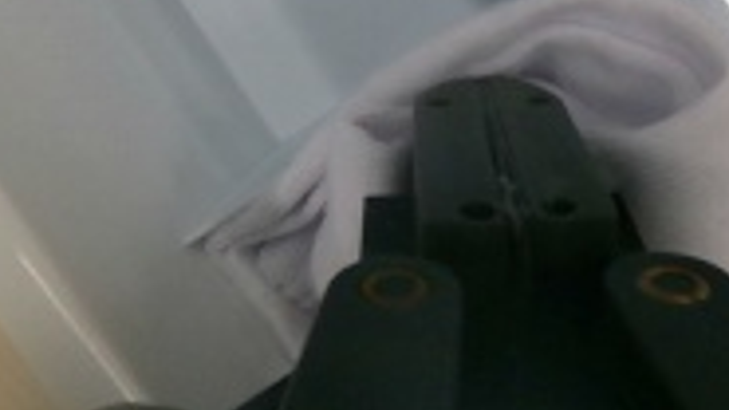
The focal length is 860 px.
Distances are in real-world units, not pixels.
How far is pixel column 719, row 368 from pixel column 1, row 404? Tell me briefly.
That's roughly 6.8 inches.
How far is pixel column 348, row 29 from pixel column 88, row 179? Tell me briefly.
That's roughly 2.7 inches.
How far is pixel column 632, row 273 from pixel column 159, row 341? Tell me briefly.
That's roughly 1.9 inches.
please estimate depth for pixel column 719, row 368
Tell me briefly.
Approximately 2.4 inches.
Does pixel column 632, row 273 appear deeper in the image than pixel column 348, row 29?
nope
